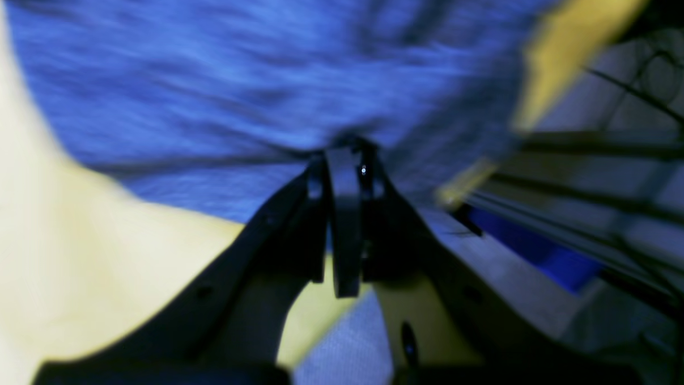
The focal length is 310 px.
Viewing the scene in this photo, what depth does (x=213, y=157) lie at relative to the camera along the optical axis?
0.13 metres

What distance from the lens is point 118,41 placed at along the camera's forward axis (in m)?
0.12

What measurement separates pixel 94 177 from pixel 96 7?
0.07 metres

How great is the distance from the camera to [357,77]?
12.2 centimetres

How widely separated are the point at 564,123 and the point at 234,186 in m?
1.00

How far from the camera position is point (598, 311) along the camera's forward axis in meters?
0.94

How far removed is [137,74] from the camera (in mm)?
126

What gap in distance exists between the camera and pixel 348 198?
0.298ft

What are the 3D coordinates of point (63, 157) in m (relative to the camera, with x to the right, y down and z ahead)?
(-0.122, -0.015, 0.135)

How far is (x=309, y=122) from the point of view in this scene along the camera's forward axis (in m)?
0.12

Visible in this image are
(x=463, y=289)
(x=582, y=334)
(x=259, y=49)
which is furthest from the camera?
(x=582, y=334)

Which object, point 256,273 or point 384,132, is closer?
point 256,273

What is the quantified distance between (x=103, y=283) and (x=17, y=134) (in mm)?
75

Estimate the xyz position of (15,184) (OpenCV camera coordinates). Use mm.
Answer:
(-147, -4, 138)

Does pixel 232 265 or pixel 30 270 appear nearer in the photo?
pixel 232 265

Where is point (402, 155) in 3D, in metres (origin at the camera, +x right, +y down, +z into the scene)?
(0.024, -0.015, 0.123)

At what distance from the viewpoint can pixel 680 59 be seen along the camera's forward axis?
82.1 centimetres

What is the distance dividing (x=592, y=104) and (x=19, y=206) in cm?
112.8

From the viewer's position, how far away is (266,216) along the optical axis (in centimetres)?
8.5

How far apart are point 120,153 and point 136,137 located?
10 mm

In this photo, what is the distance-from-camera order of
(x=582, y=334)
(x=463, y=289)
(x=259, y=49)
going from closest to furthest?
(x=463, y=289), (x=259, y=49), (x=582, y=334)

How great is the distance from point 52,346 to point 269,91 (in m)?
0.17

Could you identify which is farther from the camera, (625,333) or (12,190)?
(625,333)
